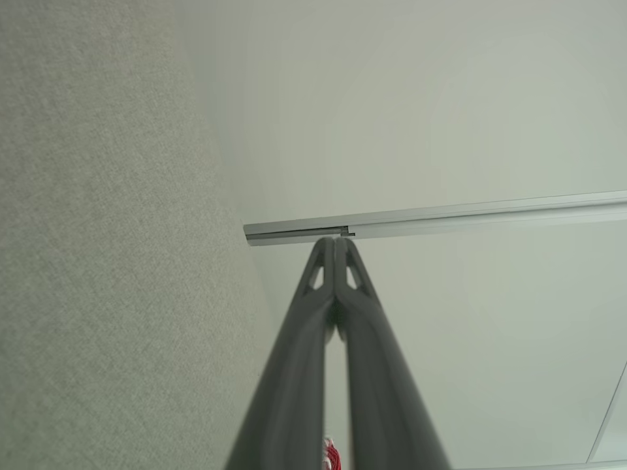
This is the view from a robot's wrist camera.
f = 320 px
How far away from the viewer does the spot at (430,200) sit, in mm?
691 mm.

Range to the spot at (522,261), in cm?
72.4 cm.

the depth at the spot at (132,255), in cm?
22.9 cm.

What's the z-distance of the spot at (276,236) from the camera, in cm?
79.4 cm.

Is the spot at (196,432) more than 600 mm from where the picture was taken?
No.

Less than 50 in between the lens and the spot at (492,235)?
Yes.

